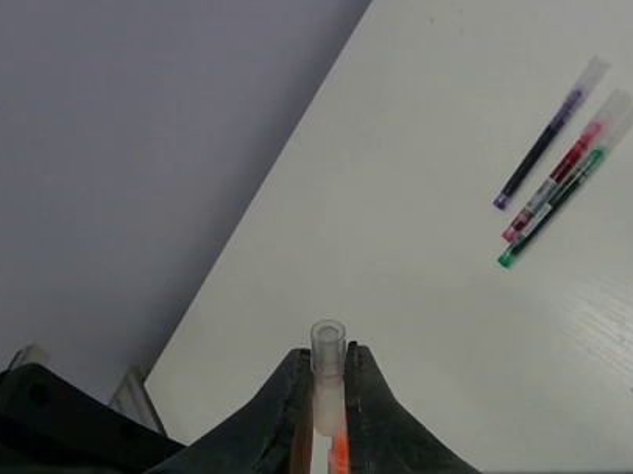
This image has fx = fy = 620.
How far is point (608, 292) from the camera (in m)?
0.416
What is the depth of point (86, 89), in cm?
65.5
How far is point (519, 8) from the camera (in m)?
0.563
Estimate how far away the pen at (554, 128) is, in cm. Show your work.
Real size ≈ 13.9 cm
Edge pixels: (500, 207), (602, 60)
Size in the image = √((602 - 500)² + (207 - 60)²) = 179 px
Distance from the camera = focal length · real size / size in the image = 620 · 13.9 / 179 = 48.1 cm
